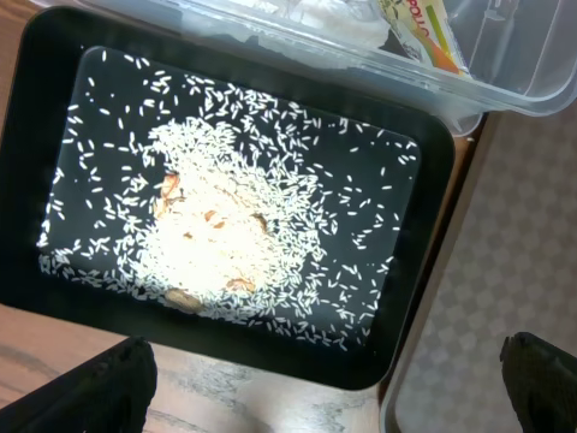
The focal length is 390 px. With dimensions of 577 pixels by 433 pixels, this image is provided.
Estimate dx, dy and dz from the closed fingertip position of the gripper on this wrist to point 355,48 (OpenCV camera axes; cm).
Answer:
(2.3, -11.2, 8.5)

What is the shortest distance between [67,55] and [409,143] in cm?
24.0

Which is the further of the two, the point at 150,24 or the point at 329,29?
the point at 150,24

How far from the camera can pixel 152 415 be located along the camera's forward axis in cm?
31.1

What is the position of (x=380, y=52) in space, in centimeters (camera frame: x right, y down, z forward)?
(4.3, -7.6, 17.7)

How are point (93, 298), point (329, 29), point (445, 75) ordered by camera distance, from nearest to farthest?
point (445, 75), point (329, 29), point (93, 298)

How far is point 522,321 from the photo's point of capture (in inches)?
11.21

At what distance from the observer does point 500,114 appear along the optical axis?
0.271 metres

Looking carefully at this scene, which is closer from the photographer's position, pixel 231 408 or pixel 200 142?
pixel 200 142

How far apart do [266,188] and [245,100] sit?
0.063m

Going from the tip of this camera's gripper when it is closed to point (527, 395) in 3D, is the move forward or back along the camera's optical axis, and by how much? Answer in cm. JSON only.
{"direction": "back", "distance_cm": 2.0}

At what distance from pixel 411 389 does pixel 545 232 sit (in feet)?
0.518

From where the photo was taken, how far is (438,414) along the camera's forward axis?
0.296 metres

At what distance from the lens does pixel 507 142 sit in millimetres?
272

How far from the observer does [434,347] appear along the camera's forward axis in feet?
0.953

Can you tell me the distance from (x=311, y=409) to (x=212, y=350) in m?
0.099

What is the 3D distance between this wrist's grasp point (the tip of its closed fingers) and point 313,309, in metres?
0.201

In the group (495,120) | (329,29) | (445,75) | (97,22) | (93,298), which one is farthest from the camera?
(93,298)

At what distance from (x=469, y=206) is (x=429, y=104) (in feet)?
0.274

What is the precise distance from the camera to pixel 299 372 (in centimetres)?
26.8

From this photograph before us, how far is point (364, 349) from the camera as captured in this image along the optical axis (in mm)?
290

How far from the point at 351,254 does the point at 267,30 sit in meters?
0.166

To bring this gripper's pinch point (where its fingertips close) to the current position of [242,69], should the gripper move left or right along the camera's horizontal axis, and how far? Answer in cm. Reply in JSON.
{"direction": "left", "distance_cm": 3.8}

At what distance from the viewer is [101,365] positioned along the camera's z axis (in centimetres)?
8.2

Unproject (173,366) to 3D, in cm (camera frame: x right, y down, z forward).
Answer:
(-8.6, 11.4, 30.6)

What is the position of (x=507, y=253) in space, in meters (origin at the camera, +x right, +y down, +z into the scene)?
(0.166, 0.028, 0.280)
